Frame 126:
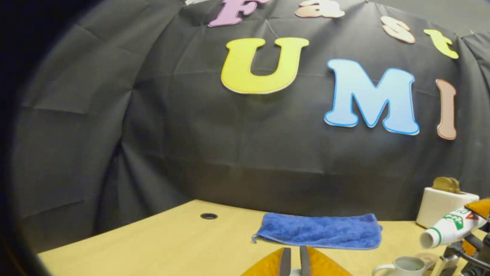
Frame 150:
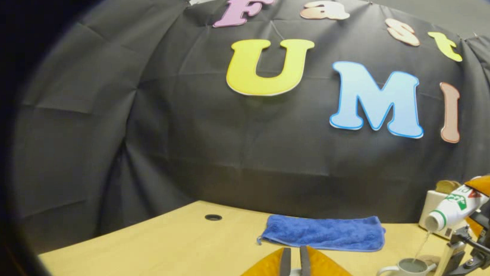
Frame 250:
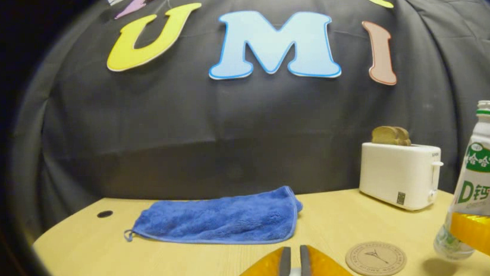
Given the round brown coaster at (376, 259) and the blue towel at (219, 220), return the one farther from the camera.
The blue towel
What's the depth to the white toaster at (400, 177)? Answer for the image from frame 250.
33.4 cm
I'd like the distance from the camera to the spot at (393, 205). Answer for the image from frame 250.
35.6 cm
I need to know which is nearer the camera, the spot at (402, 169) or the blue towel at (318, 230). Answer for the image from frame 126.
The blue towel at (318, 230)
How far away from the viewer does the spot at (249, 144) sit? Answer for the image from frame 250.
54.5 cm
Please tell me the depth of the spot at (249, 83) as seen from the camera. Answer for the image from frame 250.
55.1 cm
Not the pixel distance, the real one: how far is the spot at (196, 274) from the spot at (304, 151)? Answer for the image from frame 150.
56.1 cm
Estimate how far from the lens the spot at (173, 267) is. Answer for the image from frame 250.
22.3 cm
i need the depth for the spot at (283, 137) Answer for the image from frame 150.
69.4 cm
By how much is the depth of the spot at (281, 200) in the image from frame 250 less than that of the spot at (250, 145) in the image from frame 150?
29.9 cm
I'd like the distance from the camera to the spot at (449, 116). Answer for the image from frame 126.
49.5 cm
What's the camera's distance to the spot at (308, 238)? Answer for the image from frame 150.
42.7 cm
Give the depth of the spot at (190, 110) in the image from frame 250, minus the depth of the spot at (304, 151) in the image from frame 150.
-11.6 cm
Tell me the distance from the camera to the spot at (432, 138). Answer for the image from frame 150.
51.3 cm
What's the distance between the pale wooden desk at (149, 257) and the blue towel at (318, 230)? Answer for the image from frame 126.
44.7 cm
